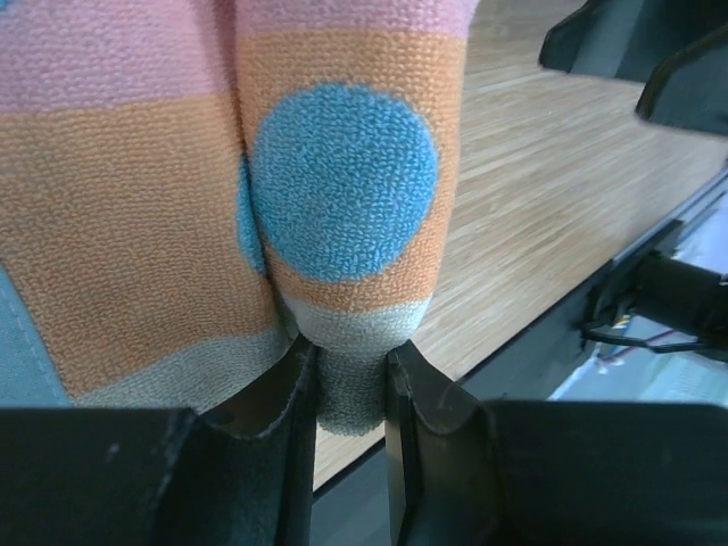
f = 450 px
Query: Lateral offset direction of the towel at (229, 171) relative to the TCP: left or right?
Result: left
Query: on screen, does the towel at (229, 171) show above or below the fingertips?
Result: above
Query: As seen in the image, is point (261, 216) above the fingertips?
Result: yes
